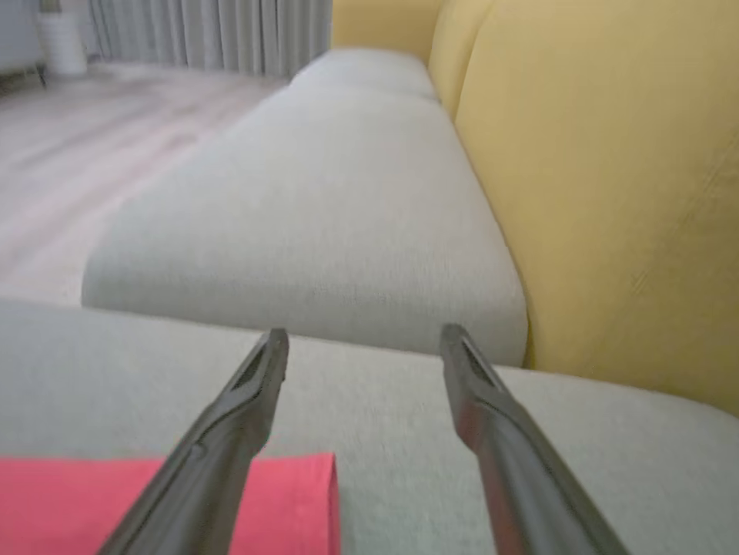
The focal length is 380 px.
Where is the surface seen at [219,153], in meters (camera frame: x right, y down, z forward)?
(-0.252, -0.207, 0.648)

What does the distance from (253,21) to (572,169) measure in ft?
10.897

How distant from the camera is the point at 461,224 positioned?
0.548m

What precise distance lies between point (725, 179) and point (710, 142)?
0.031 metres

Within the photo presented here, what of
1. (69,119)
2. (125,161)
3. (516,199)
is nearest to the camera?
(516,199)

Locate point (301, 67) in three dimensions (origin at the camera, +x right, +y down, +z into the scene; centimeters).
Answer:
(-54.8, -167.6, 315.1)

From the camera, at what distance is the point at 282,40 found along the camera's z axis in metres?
3.070

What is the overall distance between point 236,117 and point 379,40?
3.104 ft

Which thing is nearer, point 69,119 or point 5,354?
point 5,354

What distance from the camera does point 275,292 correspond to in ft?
1.378

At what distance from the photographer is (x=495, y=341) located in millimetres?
444

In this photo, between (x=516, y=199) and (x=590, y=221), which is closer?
(x=590, y=221)

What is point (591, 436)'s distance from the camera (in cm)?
26.6

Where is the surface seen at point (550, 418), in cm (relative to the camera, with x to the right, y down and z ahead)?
(13.3, 10.5, 27.6)

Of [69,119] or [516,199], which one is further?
[69,119]

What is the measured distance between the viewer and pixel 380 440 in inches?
9.12

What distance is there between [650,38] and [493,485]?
1.594ft

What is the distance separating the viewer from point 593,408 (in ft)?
0.975

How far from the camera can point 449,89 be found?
4.486 ft

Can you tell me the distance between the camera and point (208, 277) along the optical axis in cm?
42.1

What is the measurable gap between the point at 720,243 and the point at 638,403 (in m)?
0.146

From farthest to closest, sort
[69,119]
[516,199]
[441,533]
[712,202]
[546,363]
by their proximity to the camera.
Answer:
[69,119] > [516,199] > [546,363] > [712,202] > [441,533]

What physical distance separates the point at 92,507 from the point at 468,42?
1.478m
